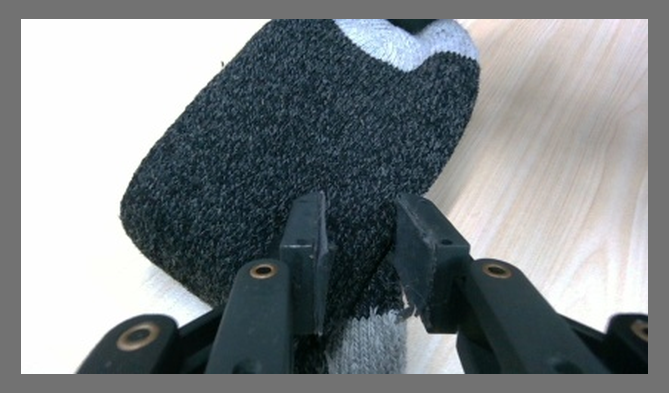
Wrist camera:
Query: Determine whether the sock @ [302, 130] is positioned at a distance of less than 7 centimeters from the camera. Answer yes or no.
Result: no
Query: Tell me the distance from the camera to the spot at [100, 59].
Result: Estimated at 18.8 centimeters.
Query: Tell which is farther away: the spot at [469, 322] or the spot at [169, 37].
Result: The spot at [169, 37] is farther.
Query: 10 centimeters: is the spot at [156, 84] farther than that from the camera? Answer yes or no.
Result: yes
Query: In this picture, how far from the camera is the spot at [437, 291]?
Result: Its depth is about 7.5 centimeters.
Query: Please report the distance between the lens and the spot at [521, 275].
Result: Roughly 6.8 centimeters.
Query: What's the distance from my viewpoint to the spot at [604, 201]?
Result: Approximately 17.3 centimeters.
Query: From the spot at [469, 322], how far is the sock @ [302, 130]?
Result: Around 8.9 centimeters.
